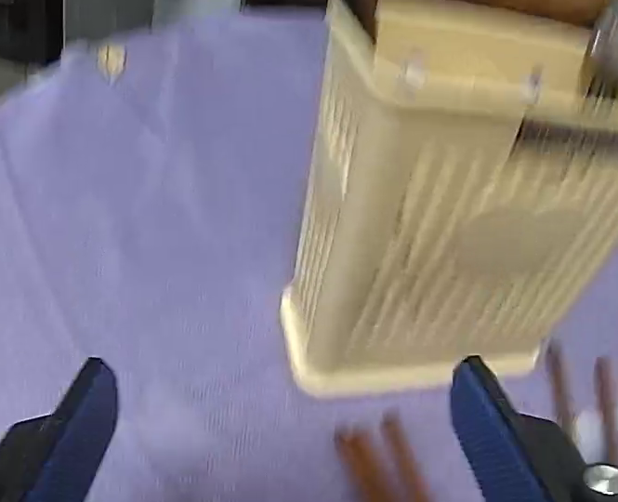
(1) depth of the spot at (434,214)
Solution: The spot at (434,214) sits about 7.3 inches away.
(2) From the camera, how far is the spot at (264,41)?
Solution: The depth is 19.4 inches.
(3) Distance between the spot at (498,357) and the spot at (522,281) please
Solution: It comes to 2.5 inches.
(4) Can you tell how far the spot at (498,357) is from the camera?
Solution: The depth is 10.7 inches.
(5) How far is the spot at (522,281) from where the picture was taken?
Solution: It's 8.8 inches away.
